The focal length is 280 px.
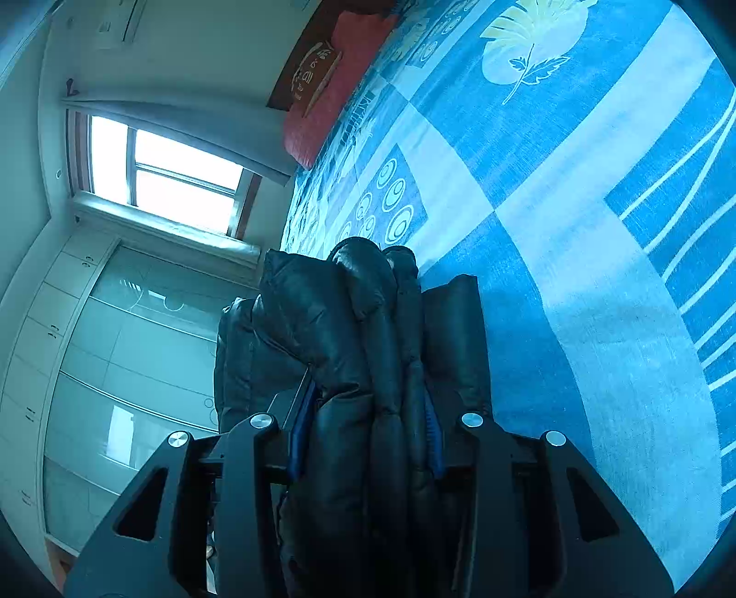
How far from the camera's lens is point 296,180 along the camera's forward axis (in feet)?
4.72

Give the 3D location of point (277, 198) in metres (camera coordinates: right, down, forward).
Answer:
(-0.652, -0.714, 1.874)

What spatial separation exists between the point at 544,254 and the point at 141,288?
283.9 cm

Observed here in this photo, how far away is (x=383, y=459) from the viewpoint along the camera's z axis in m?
0.08

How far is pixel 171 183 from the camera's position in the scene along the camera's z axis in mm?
1812

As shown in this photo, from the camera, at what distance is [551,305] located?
8.8 cm

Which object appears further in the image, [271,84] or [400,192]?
[271,84]

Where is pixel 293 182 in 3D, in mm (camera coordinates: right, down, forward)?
(-504, -775, 1743)

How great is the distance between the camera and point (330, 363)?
0.325 feet

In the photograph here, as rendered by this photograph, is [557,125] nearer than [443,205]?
Yes

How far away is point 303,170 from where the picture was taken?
139.8 cm

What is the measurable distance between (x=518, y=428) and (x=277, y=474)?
0.09 meters

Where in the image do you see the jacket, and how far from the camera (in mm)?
(350, 331), 107 mm

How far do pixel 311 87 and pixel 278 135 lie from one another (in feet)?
1.80

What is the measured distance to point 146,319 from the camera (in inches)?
74.05

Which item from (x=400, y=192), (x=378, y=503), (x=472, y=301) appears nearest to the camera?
(x=378, y=503)

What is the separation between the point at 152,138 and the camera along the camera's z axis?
144.8 cm

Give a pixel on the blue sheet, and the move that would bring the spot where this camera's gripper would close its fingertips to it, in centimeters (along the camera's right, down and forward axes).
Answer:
(575, 230), offset (7.5, -6.1, -4.8)

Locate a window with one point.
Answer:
(161, 170)

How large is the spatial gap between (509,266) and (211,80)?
189.3 centimetres
